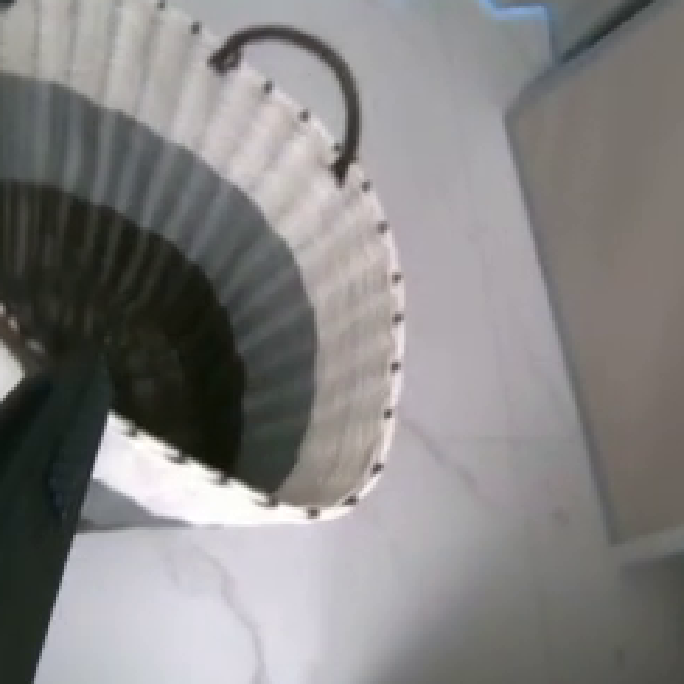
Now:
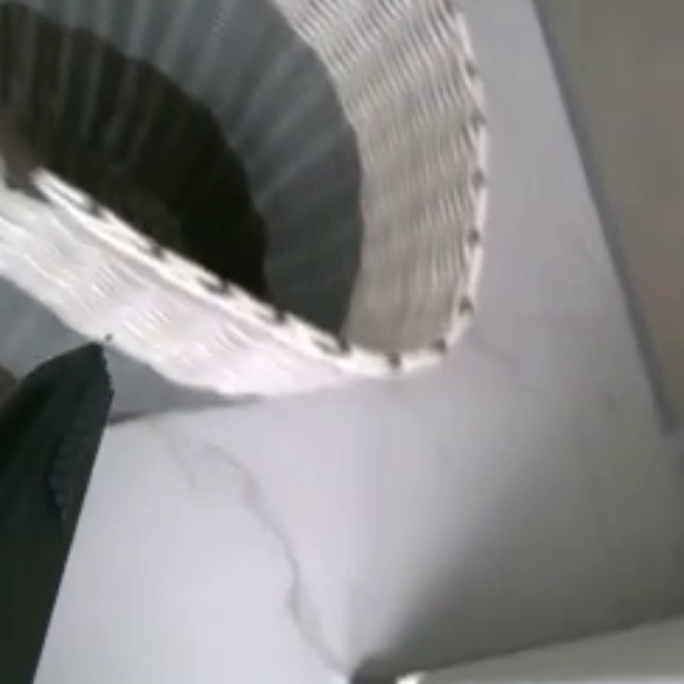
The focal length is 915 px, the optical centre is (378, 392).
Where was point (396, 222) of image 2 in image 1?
[338, 387]
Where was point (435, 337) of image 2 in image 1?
[353, 490]
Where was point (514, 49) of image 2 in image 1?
[491, 195]
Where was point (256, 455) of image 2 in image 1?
[233, 555]
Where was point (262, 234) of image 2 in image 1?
[242, 375]
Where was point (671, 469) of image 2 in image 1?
[616, 577]
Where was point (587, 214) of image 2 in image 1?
[550, 343]
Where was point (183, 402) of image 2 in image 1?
[162, 523]
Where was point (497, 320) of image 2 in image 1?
[461, 441]
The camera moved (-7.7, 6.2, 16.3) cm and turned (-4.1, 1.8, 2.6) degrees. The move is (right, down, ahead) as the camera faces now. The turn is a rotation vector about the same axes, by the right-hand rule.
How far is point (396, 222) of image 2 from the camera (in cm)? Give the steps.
Match in image 1: (338, 387)
Lens distortion: small
Without the rotation = (338, 387) rotated by (4.1, -1.8, -2.6) degrees = (307, 324)
Shift in y = 324 - 222 = 102 px
Pixels from centre = 324 - 392 = -68 px
Depth = (focal length * move down - pixels from centre * move ahead) / shift = (915 * 6.2 - (-68) * 16.3) / 102 = (5673 - (-1108.4)) / 102 = 6781.4 / 102 = 66.5 cm
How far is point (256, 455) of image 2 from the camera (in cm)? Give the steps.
Match in image 1: (233, 555)
Lens distortion: small
Without the rotation = (233, 555) rotated by (4.1, -1.8, -2.6) degrees = (211, 496)
Shift in x = 211 - 256 = -45 px
Pixels from centre = 211 - 378 = -167 px
Depth = (focal length * move right - pixels from centre * move ahead) / shift = (915 * (-7.7) - (-167) * 16.3) / (-45) = (-7045.5 - (-2722.1)) / (-45) = -4323.4 / (-45) = 96.1 cm
